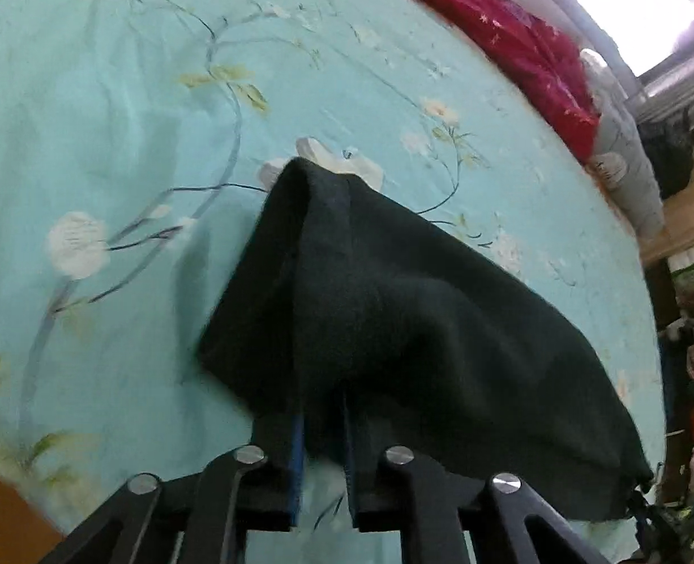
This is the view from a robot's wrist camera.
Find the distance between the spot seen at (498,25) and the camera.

Around 67.4 centimeters

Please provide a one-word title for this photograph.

Laundry

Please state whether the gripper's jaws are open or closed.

The gripper's jaws are slightly open, with a narrow gap between them.

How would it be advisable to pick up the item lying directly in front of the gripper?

Pinch a raised fold gently.

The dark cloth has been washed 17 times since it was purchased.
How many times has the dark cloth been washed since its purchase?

The dark cloth has been washed 17 times since its purchase.

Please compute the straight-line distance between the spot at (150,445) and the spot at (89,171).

Around 13.9 centimeters

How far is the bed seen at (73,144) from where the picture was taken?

Around 13.5 centimeters

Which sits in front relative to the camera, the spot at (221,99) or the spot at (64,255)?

The spot at (64,255)

